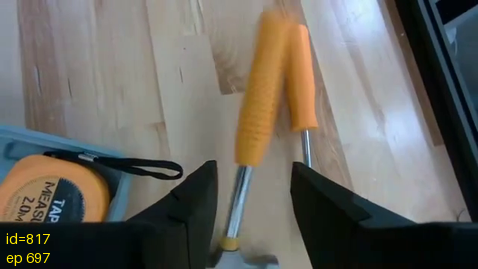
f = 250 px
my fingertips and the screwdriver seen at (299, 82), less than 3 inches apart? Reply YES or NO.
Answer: NO.
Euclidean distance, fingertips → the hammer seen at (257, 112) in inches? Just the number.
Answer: 2.3
